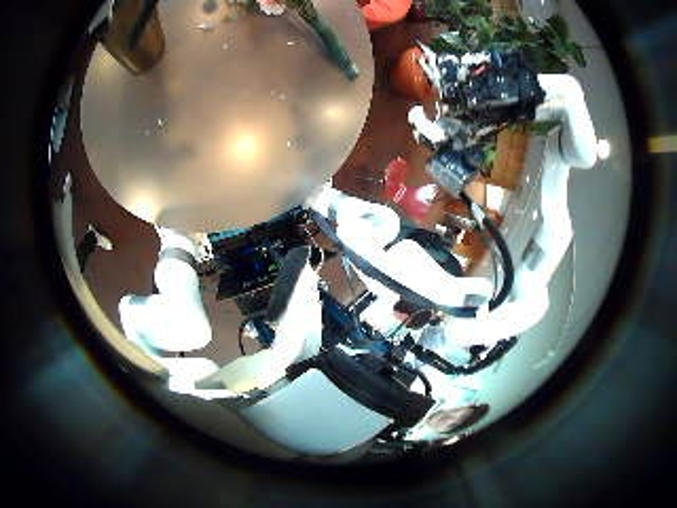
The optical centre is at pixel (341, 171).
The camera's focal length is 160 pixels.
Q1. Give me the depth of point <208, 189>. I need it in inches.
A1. Close to 10.9 inches.

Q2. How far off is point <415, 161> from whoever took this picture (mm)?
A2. Roughly 2759 millimeters from the viewpoint.

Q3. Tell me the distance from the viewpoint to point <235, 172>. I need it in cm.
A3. Point <235, 172> sits about 31.6 centimeters away.

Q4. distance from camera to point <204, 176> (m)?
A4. Looks like 0.268 meters.

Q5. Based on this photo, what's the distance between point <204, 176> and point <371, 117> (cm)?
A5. Somewhere around 167.6 centimeters.

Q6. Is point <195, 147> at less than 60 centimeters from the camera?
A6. yes

